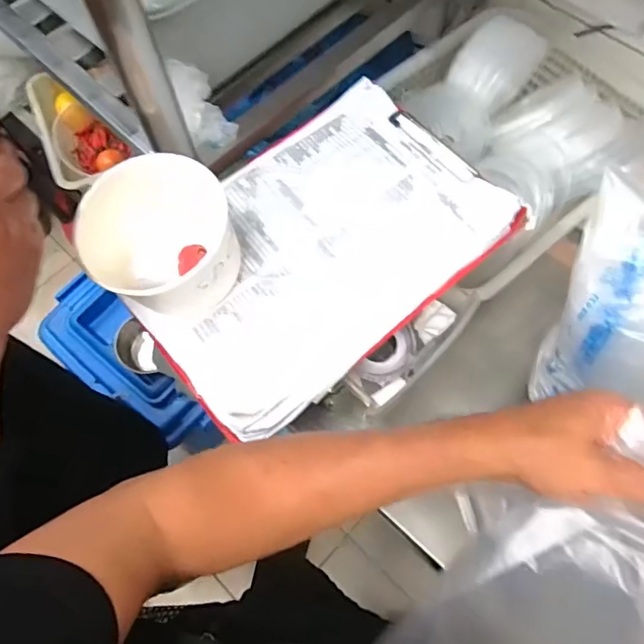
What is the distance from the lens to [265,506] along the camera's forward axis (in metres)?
0.319

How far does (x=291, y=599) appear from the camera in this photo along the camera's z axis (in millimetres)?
747

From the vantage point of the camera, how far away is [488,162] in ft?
2.149

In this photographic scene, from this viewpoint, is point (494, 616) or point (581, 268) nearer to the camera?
point (581, 268)

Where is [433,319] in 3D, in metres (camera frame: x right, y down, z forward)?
(0.112, -0.002, 0.515)

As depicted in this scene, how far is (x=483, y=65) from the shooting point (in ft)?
2.126

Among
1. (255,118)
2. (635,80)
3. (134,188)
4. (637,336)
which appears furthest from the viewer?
(635,80)

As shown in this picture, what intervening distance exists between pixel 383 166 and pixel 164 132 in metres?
0.211

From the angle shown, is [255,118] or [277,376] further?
[255,118]

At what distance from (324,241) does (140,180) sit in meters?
0.168

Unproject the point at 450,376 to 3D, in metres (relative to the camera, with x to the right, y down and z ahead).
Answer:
(0.163, 0.069, 0.651)

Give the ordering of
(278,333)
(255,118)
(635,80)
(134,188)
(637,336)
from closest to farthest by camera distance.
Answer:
(637,336)
(134,188)
(278,333)
(255,118)
(635,80)

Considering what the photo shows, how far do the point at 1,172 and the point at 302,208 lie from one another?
0.258 meters

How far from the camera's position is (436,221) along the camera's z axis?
492 millimetres

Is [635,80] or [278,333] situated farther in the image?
[635,80]

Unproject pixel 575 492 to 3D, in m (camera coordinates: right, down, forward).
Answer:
(0.151, 0.101, 0.306)

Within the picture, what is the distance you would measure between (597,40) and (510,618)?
2.277 feet

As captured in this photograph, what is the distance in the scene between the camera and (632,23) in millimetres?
400

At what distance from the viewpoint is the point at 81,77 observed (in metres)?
0.559

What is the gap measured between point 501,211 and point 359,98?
0.195 m

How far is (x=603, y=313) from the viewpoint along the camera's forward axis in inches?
14.79

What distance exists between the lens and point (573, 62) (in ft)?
2.253

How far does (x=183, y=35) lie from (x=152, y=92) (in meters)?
0.069
